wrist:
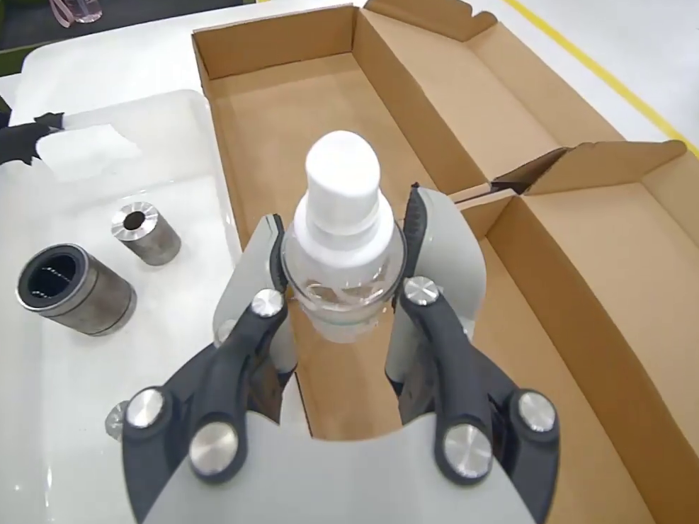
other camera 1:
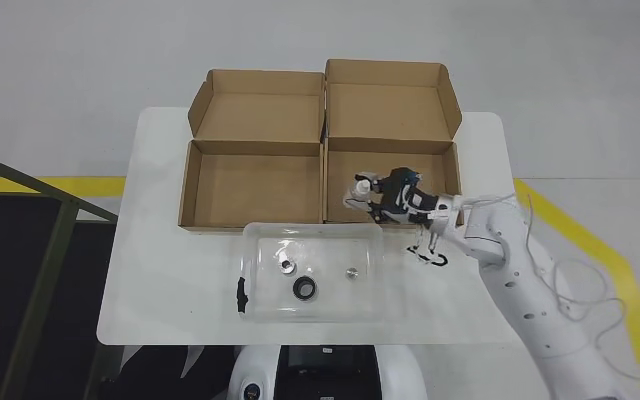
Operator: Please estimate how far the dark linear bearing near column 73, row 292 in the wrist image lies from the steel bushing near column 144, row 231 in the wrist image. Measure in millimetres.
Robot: My estimate is 65 mm.
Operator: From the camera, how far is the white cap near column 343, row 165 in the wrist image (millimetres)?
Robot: It's about 75 mm away.
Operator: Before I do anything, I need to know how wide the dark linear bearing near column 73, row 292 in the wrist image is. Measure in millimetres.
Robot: I'd put it at 54 mm.
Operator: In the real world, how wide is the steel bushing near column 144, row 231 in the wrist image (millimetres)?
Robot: Best guess: 37 mm.
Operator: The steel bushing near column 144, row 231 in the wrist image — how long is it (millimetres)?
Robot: Looks like 61 mm.
